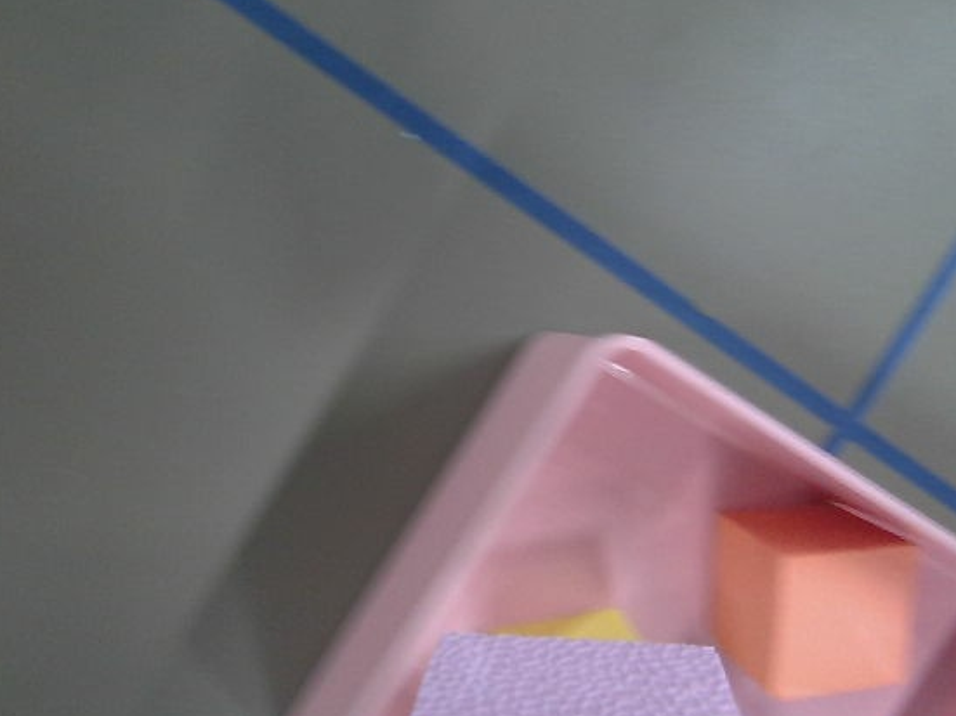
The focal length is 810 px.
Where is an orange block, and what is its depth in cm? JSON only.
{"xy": [814, 583], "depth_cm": 31.6}
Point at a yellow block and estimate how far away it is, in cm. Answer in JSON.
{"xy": [606, 623], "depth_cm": 35.5}
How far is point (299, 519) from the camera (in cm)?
32.9
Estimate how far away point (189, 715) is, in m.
0.339
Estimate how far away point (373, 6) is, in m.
0.298
